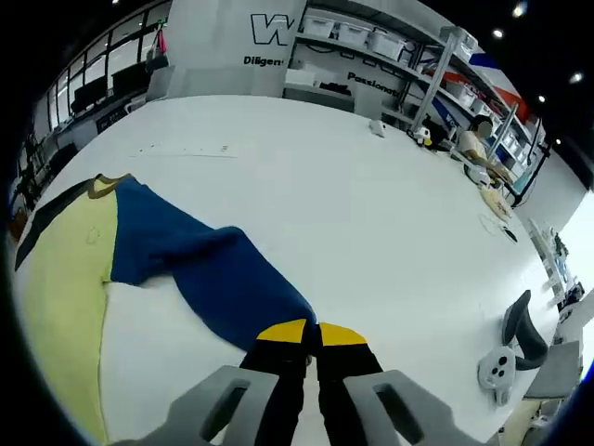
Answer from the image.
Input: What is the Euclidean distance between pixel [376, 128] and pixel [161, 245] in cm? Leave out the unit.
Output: 75.9
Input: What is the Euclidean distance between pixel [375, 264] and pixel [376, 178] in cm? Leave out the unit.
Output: 22.6
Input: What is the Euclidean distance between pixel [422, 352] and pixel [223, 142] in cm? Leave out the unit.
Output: 50.8
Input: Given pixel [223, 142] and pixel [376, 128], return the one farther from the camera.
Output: pixel [376, 128]
